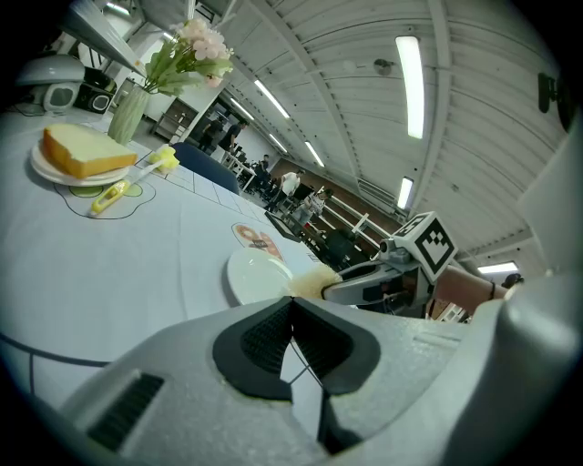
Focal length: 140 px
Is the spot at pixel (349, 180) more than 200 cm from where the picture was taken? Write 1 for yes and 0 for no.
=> 1
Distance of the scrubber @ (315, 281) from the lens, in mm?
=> 186 mm
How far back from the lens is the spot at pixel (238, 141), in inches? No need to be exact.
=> 163 in
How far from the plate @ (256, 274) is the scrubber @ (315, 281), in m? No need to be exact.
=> 0.09 m
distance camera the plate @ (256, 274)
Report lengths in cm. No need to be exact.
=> 20 cm
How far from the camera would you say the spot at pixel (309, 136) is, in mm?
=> 3859 mm
